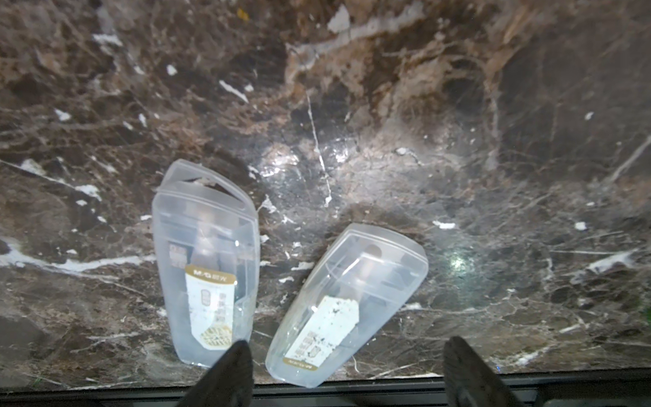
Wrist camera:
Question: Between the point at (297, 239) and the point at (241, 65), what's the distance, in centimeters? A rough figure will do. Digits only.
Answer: 8

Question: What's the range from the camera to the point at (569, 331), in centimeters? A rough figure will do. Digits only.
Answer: 16

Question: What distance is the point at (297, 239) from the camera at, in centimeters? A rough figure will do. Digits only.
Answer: 14

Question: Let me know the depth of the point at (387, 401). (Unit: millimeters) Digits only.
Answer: 238

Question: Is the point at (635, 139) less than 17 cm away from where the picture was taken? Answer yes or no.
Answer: yes

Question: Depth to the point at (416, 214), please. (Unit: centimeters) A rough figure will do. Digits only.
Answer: 12

